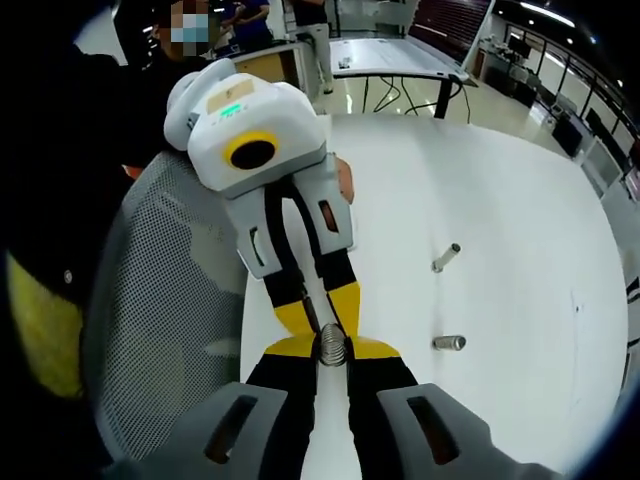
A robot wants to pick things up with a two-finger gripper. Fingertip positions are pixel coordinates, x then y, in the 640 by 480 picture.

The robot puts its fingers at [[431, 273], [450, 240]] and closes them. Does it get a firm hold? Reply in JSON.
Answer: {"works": true}

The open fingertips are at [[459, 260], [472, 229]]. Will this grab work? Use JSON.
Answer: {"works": false, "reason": "finger_hits_object"}

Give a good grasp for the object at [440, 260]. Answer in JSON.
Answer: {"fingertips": [[425, 249], [463, 268]]}

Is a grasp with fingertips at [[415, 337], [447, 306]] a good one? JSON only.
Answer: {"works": false, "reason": "misses"}

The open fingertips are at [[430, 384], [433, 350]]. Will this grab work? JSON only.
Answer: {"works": false, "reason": "finger_hits_object"}

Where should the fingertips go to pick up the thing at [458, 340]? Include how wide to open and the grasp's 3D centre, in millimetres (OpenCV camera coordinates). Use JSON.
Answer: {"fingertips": [[446, 360], [447, 326]], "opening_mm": 38, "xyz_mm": [124, 104, 179]}

